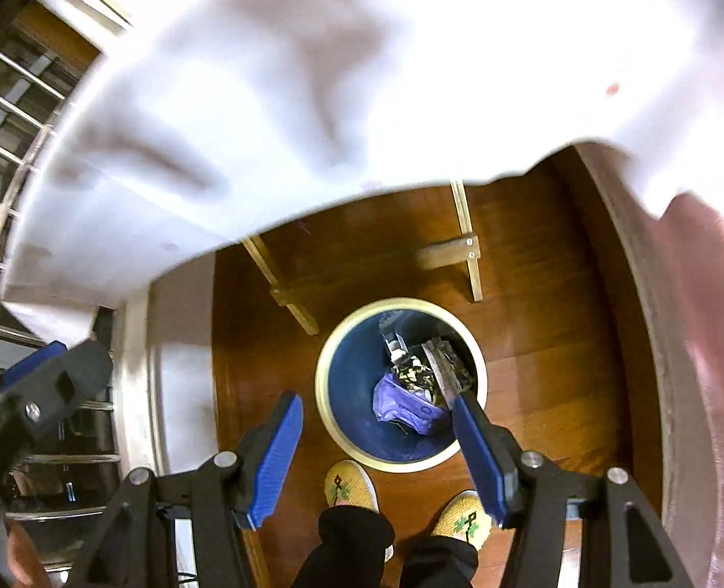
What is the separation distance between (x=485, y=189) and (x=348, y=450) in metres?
0.644

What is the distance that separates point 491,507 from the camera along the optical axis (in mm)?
64

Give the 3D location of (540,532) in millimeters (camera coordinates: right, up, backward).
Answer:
(37, -49, -43)

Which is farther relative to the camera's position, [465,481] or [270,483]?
[465,481]

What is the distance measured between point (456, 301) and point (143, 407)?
709mm

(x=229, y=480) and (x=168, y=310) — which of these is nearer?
(x=229, y=480)

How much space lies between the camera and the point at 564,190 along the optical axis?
62.3 cm

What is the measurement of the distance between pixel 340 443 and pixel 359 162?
1.249 ft

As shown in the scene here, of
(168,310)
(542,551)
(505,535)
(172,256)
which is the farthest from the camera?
(168,310)

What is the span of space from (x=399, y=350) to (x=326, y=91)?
1.647 feet

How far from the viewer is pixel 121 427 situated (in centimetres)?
48.7

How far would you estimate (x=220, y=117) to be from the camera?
0.102 metres

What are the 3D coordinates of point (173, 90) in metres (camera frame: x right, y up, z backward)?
(-0.072, 0.078, -0.084)

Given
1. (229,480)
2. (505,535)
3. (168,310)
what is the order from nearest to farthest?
(229,480), (505,535), (168,310)

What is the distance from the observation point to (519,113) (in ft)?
0.360

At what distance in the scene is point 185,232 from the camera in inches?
6.78

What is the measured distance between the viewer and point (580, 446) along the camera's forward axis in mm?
471

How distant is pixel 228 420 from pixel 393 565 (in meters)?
0.555

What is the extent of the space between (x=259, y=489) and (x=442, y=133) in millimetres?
150

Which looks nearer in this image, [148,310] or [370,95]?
[370,95]

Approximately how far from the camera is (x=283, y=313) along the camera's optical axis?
789mm

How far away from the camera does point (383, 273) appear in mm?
569

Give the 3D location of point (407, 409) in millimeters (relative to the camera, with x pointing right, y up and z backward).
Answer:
(81, -209, -538)
